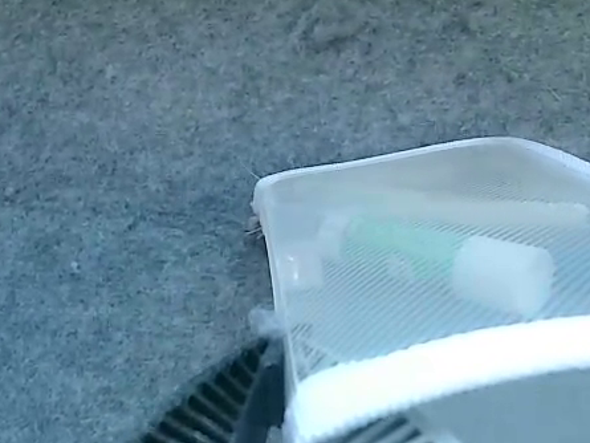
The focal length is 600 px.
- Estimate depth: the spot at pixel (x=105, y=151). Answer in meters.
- roughly 0.326 meters
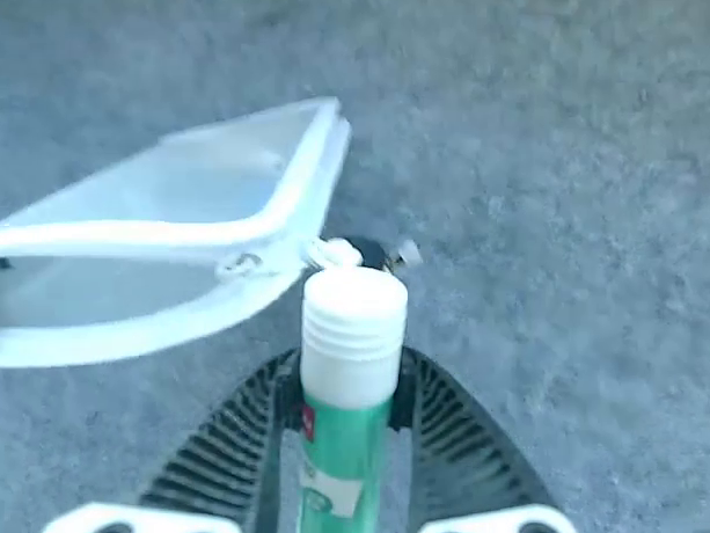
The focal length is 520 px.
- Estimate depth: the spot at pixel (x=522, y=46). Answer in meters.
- roughly 0.294 meters
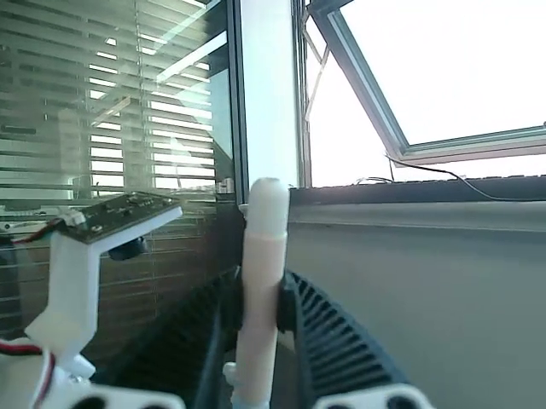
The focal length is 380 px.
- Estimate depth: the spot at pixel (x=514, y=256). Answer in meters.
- roughly 0.403 meters
